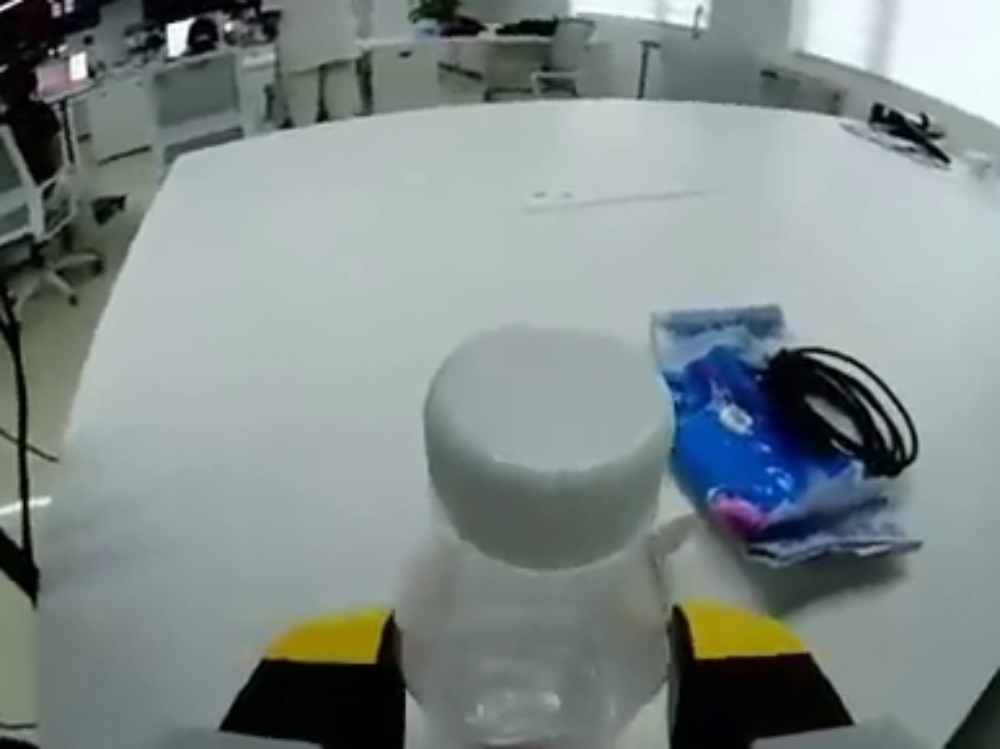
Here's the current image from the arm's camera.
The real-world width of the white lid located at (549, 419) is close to 3.0 centimetres.
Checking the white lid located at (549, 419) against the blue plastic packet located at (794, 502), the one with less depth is the white lid.
